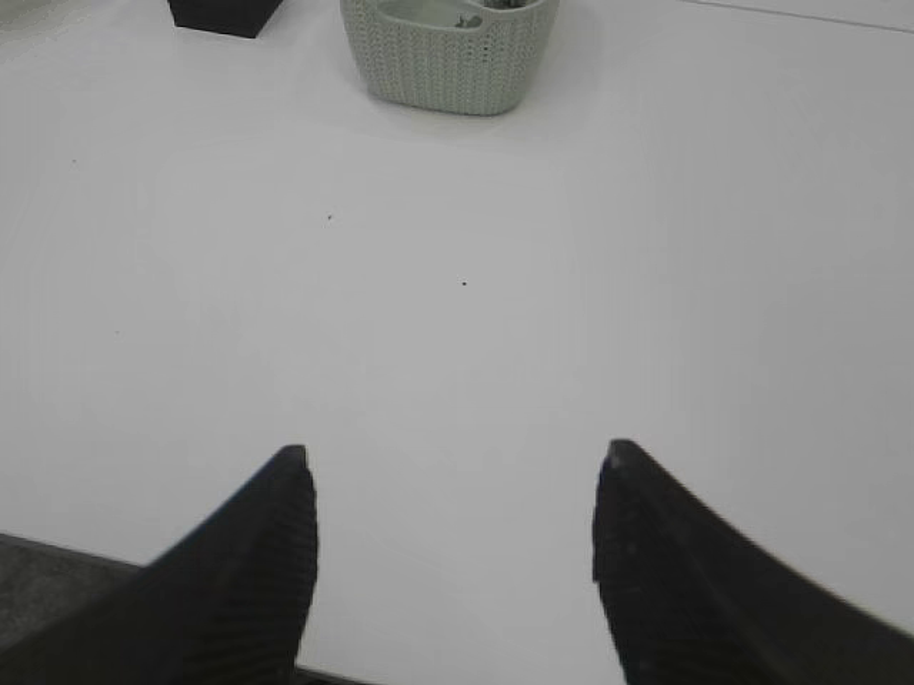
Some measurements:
Wrist camera up/down from the gripper's centerline toward the basket at (446, 64) - Up
the basket at (446, 64) along-axis distance ahead of gripper - 409mm
